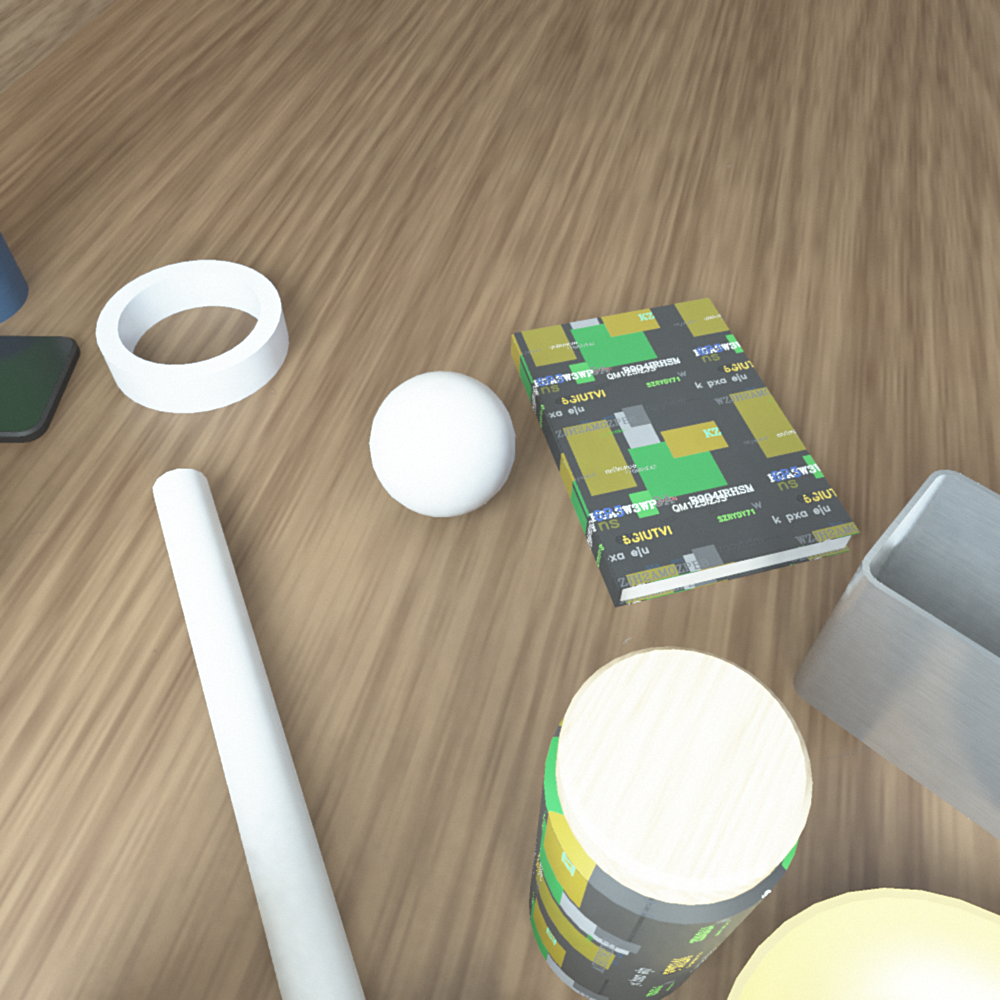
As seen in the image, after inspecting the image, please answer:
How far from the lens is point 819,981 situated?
0.966 ft

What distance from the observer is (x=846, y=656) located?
333 millimetres

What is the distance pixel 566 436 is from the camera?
17.27 inches

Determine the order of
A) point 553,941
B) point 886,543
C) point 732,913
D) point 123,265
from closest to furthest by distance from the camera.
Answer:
1. point 732,913
2. point 553,941
3. point 886,543
4. point 123,265

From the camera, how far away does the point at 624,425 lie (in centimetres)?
44.3

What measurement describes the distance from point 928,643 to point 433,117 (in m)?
0.522

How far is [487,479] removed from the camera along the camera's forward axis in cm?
39.0

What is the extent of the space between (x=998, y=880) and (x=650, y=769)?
210mm

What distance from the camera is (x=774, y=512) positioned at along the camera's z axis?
410 mm

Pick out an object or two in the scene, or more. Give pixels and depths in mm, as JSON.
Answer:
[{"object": "book", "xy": [675, 451], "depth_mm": 433}]

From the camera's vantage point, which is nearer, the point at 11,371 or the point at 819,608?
the point at 819,608

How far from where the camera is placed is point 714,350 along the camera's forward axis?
18.79 inches

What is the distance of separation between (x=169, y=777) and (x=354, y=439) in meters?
0.186

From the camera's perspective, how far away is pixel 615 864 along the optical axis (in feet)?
0.633

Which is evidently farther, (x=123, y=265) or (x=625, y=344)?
(x=123, y=265)

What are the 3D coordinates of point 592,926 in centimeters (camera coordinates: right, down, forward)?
(2.4, 11.1, 22.9)

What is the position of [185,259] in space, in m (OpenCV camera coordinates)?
(-0.195, -0.149, 0.548)

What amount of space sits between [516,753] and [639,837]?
16.6 centimetres
